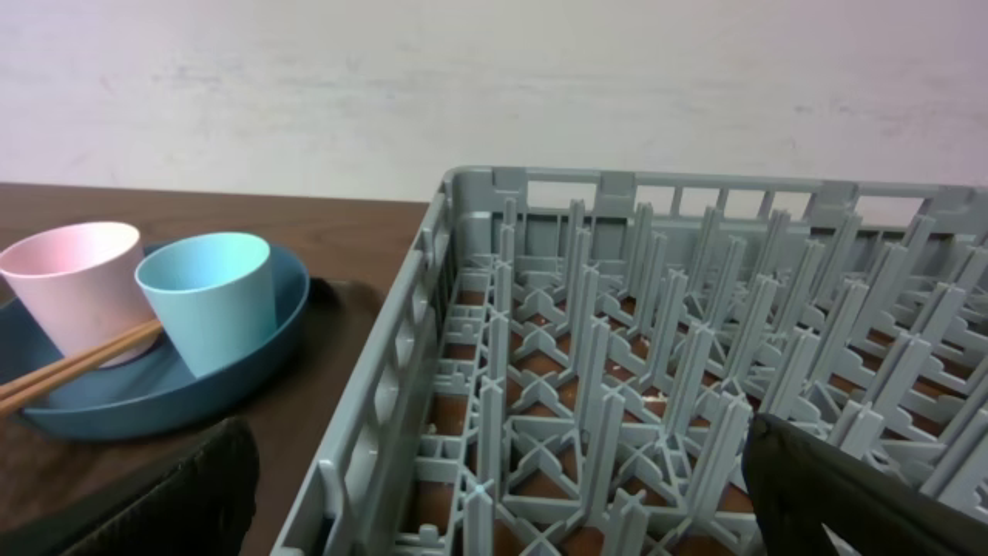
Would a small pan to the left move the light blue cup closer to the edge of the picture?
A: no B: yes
A: no
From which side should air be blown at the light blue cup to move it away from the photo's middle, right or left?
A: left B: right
B: right
